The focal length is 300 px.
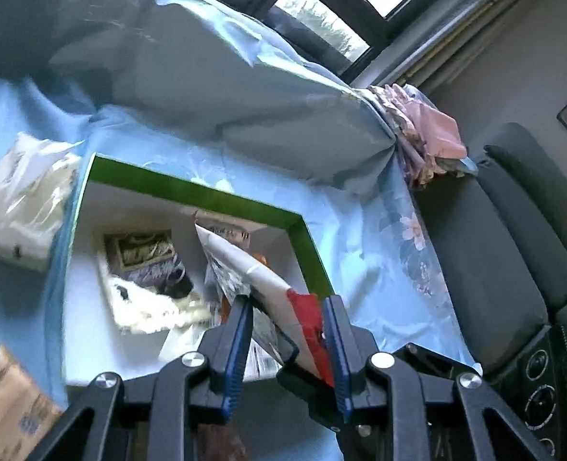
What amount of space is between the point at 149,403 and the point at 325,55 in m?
1.575

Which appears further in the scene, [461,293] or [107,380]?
[461,293]

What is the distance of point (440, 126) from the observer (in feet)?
2.596

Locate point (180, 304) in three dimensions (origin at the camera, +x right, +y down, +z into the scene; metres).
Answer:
(-0.095, 0.068, 0.253)

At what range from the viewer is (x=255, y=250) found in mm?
404

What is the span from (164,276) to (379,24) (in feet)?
4.893

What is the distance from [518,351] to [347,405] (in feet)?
3.234

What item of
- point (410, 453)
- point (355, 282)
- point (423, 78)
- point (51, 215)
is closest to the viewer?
point (410, 453)

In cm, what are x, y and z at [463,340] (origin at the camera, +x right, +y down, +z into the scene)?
(53.8, 33.1, 72.1)

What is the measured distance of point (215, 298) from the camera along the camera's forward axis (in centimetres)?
27.8

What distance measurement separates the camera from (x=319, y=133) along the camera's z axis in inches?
25.28

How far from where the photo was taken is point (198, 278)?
28.4 cm

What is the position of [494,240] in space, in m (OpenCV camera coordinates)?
(0.708, 0.033, 0.806)

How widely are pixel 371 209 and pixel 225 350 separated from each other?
0.722 m

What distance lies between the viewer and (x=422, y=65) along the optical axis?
1121 mm

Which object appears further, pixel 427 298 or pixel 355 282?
pixel 427 298

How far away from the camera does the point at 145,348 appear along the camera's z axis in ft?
0.726

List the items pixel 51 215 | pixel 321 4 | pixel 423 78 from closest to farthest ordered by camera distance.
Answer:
1. pixel 51 215
2. pixel 321 4
3. pixel 423 78

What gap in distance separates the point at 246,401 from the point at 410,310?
47.5 cm

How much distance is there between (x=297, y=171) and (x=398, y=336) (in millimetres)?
391

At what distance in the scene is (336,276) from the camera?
453 millimetres

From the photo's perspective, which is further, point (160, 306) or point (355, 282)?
point (355, 282)

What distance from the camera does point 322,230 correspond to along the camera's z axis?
53.5 cm
